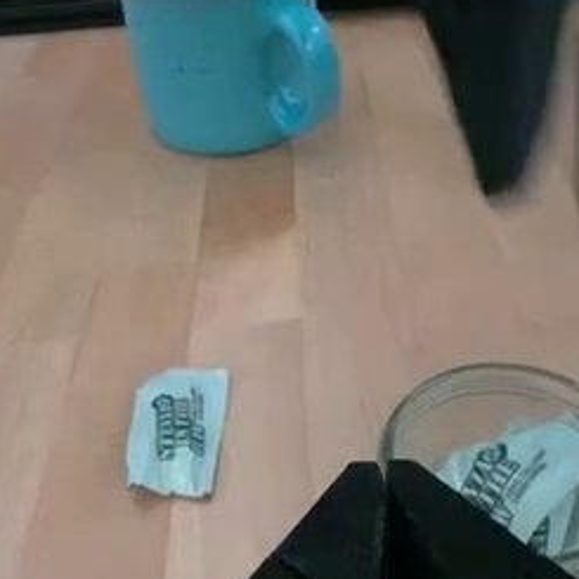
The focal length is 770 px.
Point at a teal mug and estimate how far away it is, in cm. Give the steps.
Location: (237, 55)
Opposite edges: (134, 56), (322, 18)
Apparent size = √((322 - 134)² + (56 - 18)²) = 192 px
Physical size ≈ 10.1 cm
Distance = focal length × physical size / apparent size = 770 × 10.1 / 192 = 40.5 cm
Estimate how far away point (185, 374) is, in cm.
30.3
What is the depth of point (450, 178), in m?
0.400
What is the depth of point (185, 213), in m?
0.390
